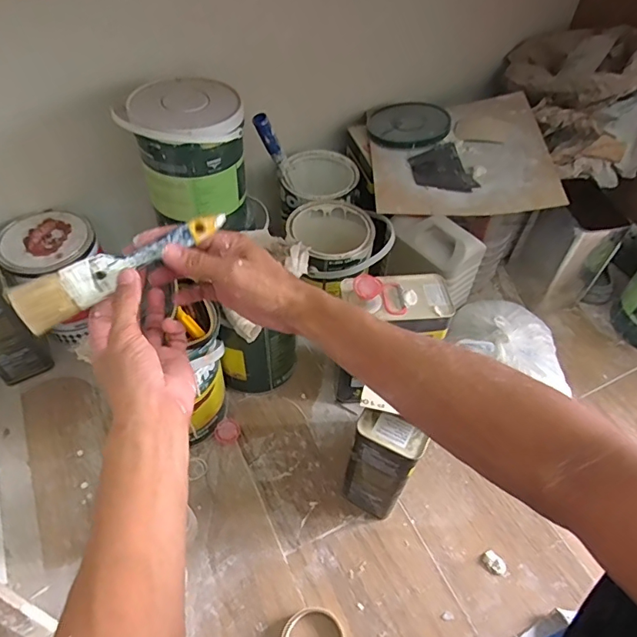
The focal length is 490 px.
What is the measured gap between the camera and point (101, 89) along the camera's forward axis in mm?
936

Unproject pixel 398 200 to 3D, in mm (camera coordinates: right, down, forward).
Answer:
(147, -217, 898)

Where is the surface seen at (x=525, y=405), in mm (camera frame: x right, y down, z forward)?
(146, 62, 345)

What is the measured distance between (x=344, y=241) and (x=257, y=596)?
63.6 centimetres

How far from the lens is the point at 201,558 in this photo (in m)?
0.727

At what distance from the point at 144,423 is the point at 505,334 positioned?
0.671 meters

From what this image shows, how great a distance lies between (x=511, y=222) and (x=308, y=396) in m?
0.605

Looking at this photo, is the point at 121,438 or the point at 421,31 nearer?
the point at 121,438

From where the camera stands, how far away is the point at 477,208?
0.896 meters

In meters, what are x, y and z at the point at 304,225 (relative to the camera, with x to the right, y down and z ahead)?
(-0.028, -0.184, 0.970)

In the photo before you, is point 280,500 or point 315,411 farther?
point 315,411

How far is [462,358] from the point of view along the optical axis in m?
0.378

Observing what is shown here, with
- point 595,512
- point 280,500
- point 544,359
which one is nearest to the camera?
point 595,512

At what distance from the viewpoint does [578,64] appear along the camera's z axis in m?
1.091

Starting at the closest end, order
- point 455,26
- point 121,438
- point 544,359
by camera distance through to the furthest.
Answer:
point 121,438 → point 544,359 → point 455,26

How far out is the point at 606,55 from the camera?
1071 mm

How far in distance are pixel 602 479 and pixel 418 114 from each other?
0.880 m

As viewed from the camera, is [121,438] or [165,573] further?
[121,438]

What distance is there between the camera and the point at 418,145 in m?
0.972

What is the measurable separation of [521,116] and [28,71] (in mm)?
935

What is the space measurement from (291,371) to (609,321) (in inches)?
27.91

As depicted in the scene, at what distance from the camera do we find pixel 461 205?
902 millimetres

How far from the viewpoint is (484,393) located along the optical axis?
0.355 meters
